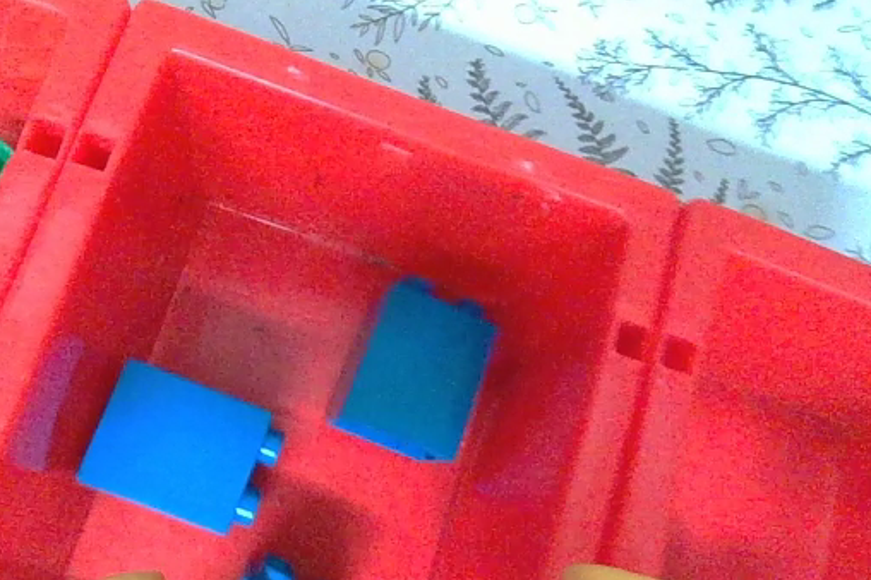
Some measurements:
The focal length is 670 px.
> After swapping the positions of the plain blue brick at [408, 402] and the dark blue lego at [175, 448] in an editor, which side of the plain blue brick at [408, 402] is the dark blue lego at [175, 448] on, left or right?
Right.
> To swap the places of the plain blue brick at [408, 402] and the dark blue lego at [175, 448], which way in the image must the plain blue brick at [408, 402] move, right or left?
Left.
